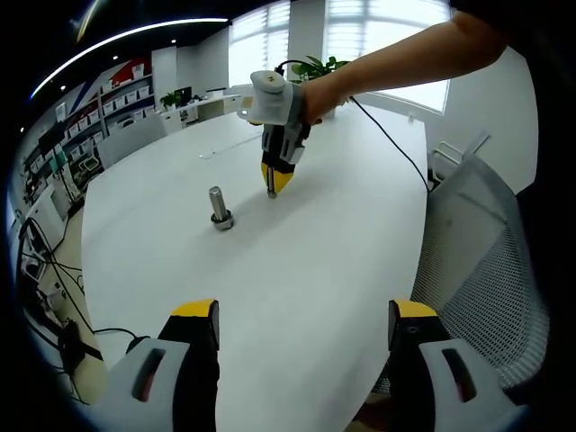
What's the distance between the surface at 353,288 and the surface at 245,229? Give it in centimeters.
17.5 centimeters
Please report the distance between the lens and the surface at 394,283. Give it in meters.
0.214 meters
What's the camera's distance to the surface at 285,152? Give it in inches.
10.8 inches
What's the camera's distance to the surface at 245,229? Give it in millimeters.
280 millimeters
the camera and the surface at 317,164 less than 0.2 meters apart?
no
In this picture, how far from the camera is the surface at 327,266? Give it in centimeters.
23.5 centimeters
